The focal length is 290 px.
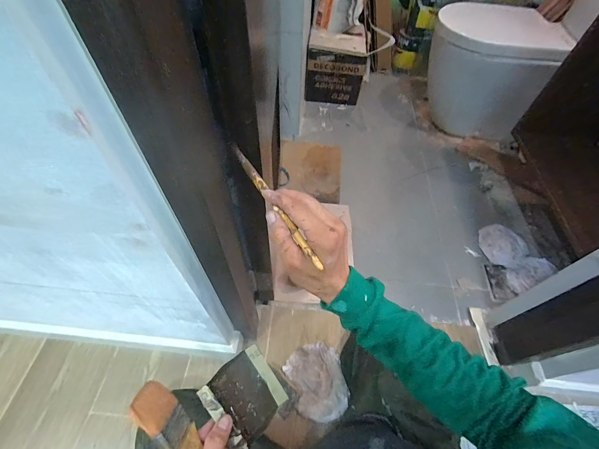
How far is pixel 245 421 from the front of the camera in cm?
35.7

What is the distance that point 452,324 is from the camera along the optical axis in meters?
0.85

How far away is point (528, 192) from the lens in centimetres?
117.8

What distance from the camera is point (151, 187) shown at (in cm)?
29.6

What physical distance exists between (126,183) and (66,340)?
2.600 feet

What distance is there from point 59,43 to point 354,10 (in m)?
1.42

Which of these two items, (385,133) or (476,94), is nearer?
(476,94)

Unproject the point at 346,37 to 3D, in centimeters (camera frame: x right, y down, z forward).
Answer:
(21.2, -84.7, 130.2)

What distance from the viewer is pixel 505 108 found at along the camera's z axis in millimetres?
1162

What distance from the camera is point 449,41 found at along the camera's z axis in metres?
1.13

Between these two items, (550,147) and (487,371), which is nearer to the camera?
(487,371)

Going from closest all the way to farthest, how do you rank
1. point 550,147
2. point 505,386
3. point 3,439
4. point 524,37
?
point 505,386
point 3,439
point 550,147
point 524,37

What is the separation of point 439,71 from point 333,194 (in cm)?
72.6

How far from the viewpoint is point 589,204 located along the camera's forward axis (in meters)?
0.95

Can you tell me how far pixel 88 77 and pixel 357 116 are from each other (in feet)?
4.63

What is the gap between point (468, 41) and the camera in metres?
1.09

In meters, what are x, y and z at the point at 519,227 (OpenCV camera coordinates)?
(0.826, 0.012, 1.081)

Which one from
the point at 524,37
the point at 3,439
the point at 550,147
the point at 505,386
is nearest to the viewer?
the point at 505,386

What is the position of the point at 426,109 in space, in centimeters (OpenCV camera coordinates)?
(61.0, -55.1, 138.1)

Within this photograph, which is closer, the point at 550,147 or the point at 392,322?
the point at 392,322

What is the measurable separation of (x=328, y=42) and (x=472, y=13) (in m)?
0.62

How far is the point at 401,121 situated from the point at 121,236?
137.3cm

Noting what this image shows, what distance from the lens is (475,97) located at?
120.7 centimetres
